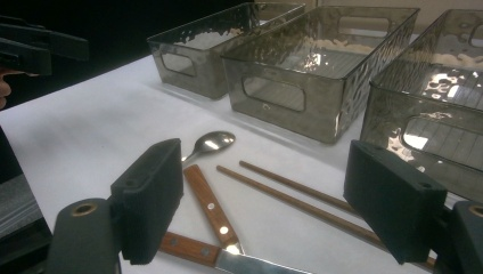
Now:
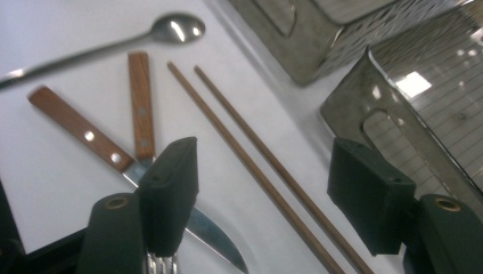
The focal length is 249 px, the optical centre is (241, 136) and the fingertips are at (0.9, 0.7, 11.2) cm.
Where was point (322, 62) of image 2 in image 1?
[340, 116]
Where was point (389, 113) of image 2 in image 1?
[420, 115]
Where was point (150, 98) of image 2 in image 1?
[214, 194]
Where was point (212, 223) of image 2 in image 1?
out of view
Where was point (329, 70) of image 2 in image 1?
[347, 123]
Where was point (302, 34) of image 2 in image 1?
[315, 102]
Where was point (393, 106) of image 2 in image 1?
[420, 107]
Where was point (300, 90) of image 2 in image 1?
[333, 147]
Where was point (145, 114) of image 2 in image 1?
[215, 206]
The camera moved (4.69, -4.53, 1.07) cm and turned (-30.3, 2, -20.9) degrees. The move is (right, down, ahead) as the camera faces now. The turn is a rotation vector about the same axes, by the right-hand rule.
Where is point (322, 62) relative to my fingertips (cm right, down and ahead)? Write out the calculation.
Match in image 1: (340, 116)
Lens distortion: small
Without the rotation = (340, 116) rotated by (30.3, -2, 20.9) degrees = (372, 13)
Parallax in x = 372 − 322 = 50 px
Pixels from centre = 372 − 241 = 131 px
Depth = (focal length × move right − pixels from centre × move ahead) / parallax = (249 × 4.69 − 131 × 1.07) / 50 = (1167.81 − 140.17) / 50 = 1027.64 / 50 = 20.6 cm
Right of the camera = (x − centre x) × depth / focal length = (322 − 241) × 20.6 / 249 = 6.7 cm
Down from the camera = (y − centre y) × depth / focal length = (62 − 136) × 20.6 / 249 = -6.1 cm
Offset = (right, down, depth) − fingertips = (6.7, -6.1, 20.6) − (0.9, 0.7, 11.2) = (5.8, -6.8, 9.4) cm
Is that point where the fingertips would close? no
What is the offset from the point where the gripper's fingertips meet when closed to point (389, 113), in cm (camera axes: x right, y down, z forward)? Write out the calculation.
Match in image 1: (420, 115)
Lens distortion: small
Without the rotation = (420, 115) rotated by (30.3, -2, 20.9) degrees = (449, 46)
Parallax in y = 46 − 113 = -67 px
Pixels from centre = 46 − 136 = -90 px
Depth = (focal length × move down − pixels from centre × move ahead) / parallax = (249 × (-4.53) − (-90) × 1.07) / (-67) = (-1127.97 − (-96.3)) / (-67) = -1031.67 / (-67) = 15.4 cm
Right of the camera = (x − centre x) × depth / focal length = (389 − 241) × 15.4 / 249 = 9.2 cm
Down from the camera = (y − centre y) × depth / focal length = (113 − 136) × 15.4 / 249 = -1.4 cm
Offset = (right, down, depth) − fingertips = (9.2, -1.4, 15.4) − (0.9, 0.7, 11.2) = (8.3, -2.1, 4.2) cm
Is that point where the fingertips would close? no
